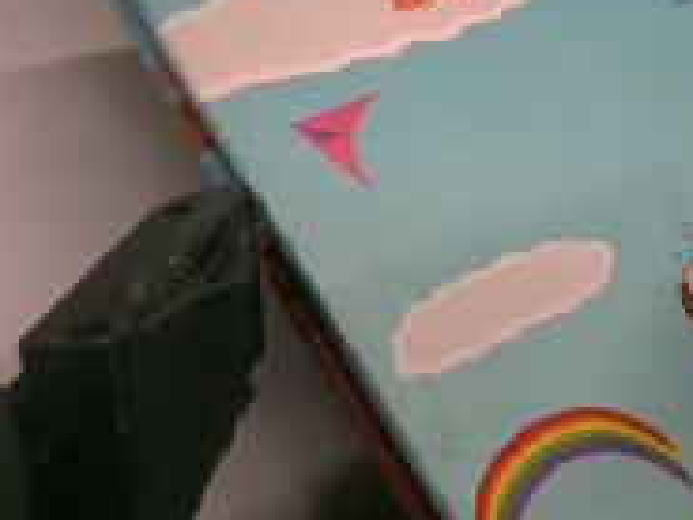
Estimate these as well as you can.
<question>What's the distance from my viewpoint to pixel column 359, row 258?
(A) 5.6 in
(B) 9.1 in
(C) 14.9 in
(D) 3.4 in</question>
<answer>(D)</answer>
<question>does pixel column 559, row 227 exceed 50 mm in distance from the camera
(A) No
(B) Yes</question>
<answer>(B)</answer>
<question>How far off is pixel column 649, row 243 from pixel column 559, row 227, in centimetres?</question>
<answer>1.1 cm</answer>
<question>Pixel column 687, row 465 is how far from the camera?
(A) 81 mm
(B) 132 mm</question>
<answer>(A)</answer>
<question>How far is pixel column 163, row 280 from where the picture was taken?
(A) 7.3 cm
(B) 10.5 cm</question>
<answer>(A)</answer>
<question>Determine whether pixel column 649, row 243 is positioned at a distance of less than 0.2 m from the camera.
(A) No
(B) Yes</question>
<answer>(B)</answer>
